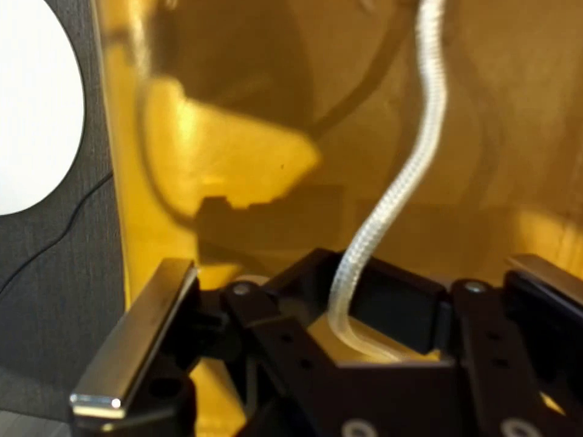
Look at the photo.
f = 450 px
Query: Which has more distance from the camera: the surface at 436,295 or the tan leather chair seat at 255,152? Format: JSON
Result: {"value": "tan leather chair seat at 255,152"}
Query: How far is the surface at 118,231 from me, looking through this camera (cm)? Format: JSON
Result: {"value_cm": 101.7}
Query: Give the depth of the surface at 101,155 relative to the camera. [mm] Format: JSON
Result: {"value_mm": 968}
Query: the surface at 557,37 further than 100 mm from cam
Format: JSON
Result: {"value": true}
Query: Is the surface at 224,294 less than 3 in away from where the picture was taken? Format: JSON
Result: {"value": false}
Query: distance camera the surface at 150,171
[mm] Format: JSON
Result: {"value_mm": 209}
